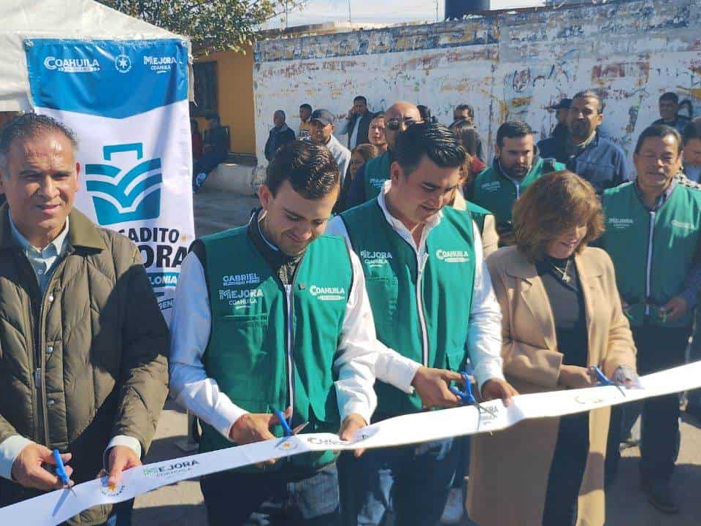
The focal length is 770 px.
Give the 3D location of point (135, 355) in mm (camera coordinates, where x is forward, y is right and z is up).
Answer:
(2489, -703, -302)

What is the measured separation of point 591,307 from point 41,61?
117 inches

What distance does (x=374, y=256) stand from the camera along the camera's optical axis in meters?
2.98

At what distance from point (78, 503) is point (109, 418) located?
35 cm

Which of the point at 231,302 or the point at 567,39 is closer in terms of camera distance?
the point at 231,302

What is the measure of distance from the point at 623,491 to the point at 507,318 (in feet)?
6.29

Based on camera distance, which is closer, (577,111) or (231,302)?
(231,302)

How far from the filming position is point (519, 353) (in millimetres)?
3143

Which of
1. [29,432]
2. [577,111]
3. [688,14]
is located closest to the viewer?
[29,432]

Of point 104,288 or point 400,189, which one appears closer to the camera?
point 104,288

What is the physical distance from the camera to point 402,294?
116 inches

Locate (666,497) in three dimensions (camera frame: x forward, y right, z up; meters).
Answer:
(4.25, 1.74, -1.29)

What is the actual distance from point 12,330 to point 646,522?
11.2 ft

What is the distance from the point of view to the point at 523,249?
10.7ft

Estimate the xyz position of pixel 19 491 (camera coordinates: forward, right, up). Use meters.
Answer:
(2.37, -1.04, -0.71)

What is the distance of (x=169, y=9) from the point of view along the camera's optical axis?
601 inches

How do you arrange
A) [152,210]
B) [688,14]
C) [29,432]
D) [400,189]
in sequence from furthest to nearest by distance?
[688,14] → [152,210] → [400,189] → [29,432]

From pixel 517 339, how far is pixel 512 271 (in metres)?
0.28

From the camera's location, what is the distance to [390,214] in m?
3.03

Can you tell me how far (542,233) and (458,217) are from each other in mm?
353

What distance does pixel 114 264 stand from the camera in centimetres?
250

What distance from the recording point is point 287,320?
8.25 ft

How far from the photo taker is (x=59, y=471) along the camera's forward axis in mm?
2178
